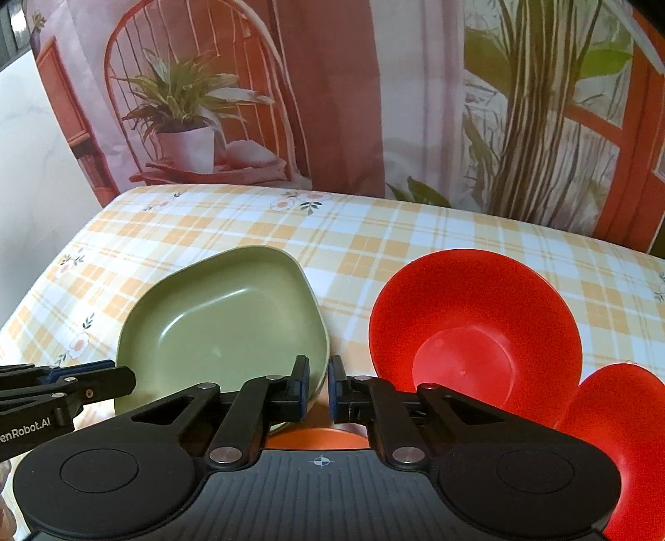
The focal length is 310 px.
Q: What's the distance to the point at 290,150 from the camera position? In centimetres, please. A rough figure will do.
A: Approx. 41 cm.
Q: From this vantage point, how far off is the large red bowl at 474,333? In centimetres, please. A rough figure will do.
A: Approx. 19 cm.
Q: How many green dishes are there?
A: There is one green dish.
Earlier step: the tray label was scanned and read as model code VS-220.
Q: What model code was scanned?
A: VS-220
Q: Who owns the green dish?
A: I can't tell from the photo who owns it.
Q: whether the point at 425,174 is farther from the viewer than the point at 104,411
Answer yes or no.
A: Yes.
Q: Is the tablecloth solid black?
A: No, it isn't.
